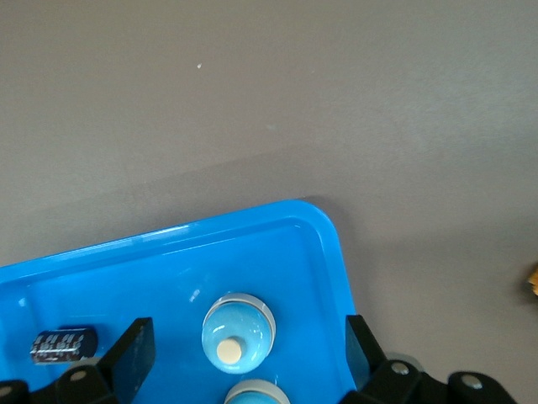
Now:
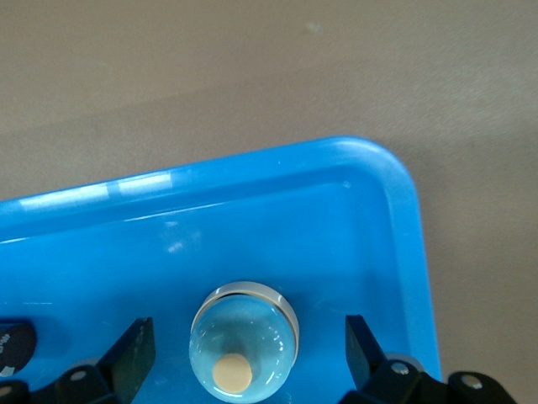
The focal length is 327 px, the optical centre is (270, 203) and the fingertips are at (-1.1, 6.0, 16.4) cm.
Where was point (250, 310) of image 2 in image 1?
[240, 312]
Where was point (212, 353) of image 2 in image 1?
[216, 340]
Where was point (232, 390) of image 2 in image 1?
[229, 363]
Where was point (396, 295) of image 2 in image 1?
[331, 296]
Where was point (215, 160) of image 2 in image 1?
[211, 219]
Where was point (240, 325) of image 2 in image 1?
[234, 321]
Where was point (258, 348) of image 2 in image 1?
[245, 336]
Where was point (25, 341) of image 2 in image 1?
[91, 339]
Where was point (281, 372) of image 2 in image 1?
[261, 351]
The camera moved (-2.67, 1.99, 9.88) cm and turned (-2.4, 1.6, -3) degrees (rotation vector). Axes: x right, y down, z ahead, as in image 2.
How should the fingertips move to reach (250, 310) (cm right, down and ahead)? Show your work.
Match in image 1: (240, 312)
Lens distortion: small
Without the rotation = (240, 312) rotated by (2.4, -1.6, 3) degrees = (226, 295)
Disparity in x = 226 - 250 = -24 px
Pixels from centre = 226 - 270 = -44 px
Depth = (focal length × move right - pixels from centre × move ahead) / disparity = (327 × (-2.67) - (-44) × 9.88) / (-24) = (-873.09 - (-434.72)) / (-24) = -438.37 / (-24) = 18.3 cm
Right of the camera = (x - centre x) × depth / focal length = (250 - 270) × 18.3 / 327 = -1.1 cm
Down from the camera = (y - centre y) × depth / focal length = (310 - 203) × 18.3 / 327 = 6.0 cm
From the fingertips = (right, down, depth) - fingertips = (-1.1, 6.0, 18.3) - (-1.1, 6.0, 16.4) = (0.0, 0.0, 1.9) cm
Would the fingertips close on that exact spot? no
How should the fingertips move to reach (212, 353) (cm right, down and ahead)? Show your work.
Match in image 1: (216, 340)
Lens distortion: small
Without the rotation = (216, 340) rotated by (2.4, -1.6, 3) degrees = (201, 322)
Disparity in y = 322 - 353 = -31 px
Pixels from centre = 322 - 203 = 119 px
Depth = (focal length × move down - pixels from centre × move ahead) / disparity = (327 × 1.99 - 119 × 9.88) / (-31) = (650.73 - 1175.72) / (-31) = -524.99 / (-31) = 16.9 cm
Right of the camera = (x - centre x) × depth / focal length = (212 - 270) × 16.9 / 327 = -3.0 cm
Down from the camera = (y - centre y) × depth / focal length = (353 - 203) × 16.9 / 327 = 7.8 cm
From the fingertips = (right, down, depth) - fingertips = (-3.0, 7.8, 16.9) - (-1.1, 6.0, 16.4) = (-1.9, 1.8, 0.5) cm
Would the fingertips close on that exact spot? no
